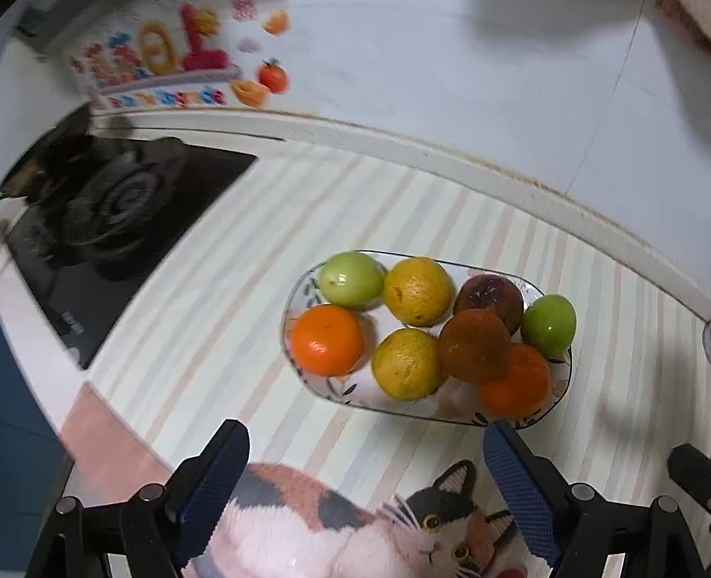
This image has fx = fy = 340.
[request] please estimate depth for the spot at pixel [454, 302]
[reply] Roughly 29.4 cm
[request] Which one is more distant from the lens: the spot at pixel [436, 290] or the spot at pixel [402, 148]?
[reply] The spot at pixel [402, 148]
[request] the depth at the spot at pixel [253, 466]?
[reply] Roughly 26.2 cm
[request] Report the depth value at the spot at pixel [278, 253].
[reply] Roughly 38.7 cm
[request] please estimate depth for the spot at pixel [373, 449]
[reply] Roughly 26.8 cm
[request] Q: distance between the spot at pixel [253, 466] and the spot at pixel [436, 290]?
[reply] Roughly 22.6 cm
